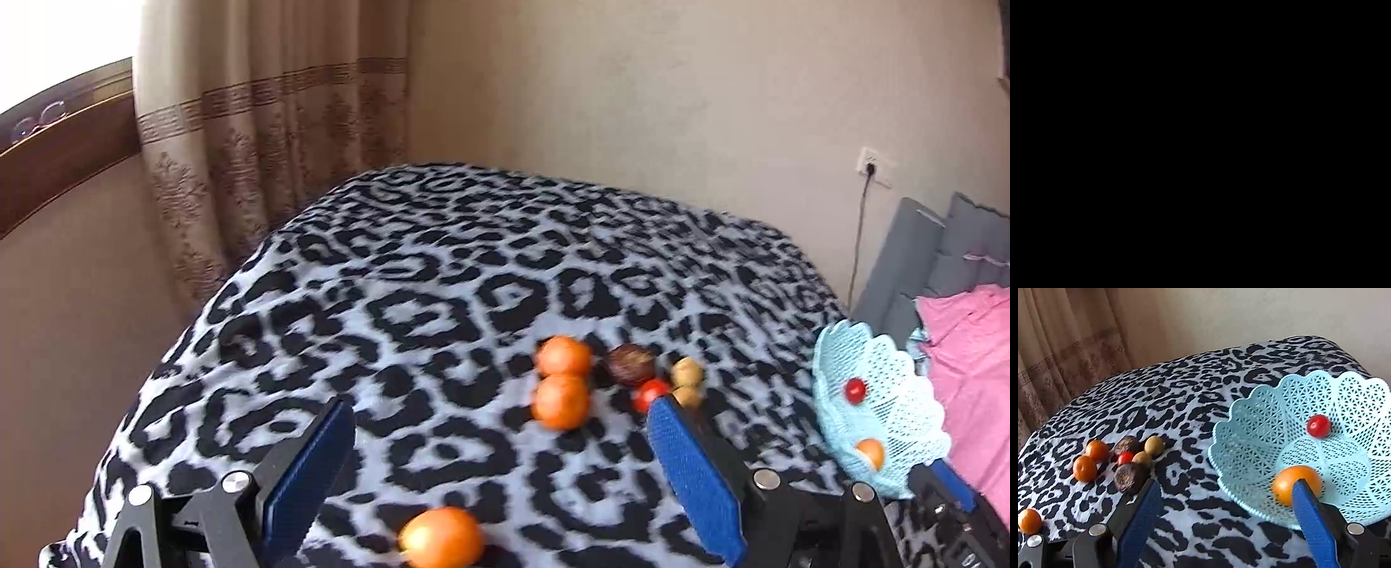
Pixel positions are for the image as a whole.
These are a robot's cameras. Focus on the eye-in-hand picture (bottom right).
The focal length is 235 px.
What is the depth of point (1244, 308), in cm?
98.8
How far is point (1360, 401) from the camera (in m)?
0.250
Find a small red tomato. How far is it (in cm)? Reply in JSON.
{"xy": [1319, 425], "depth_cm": 25.0}
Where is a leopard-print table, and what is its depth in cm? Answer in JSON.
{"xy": [1227, 555], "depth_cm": 17.7}
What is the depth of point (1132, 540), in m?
0.075
